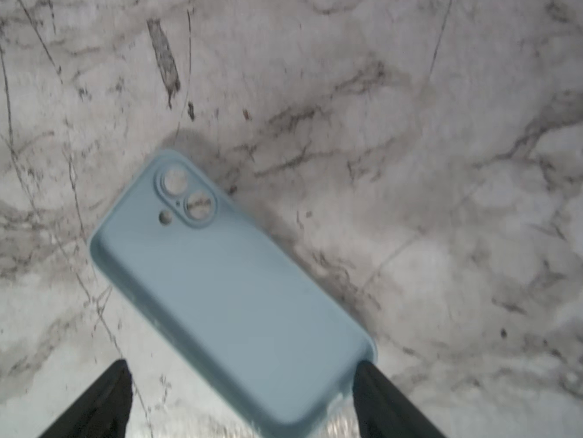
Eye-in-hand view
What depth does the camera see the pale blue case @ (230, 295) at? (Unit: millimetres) 155
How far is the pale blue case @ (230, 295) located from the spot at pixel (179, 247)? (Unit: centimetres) 3.7
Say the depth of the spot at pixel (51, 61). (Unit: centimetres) 14.3
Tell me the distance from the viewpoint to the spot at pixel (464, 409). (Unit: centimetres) 16.8
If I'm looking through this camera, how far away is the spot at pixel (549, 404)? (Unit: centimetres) 17.1
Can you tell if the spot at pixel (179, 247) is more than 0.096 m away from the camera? yes
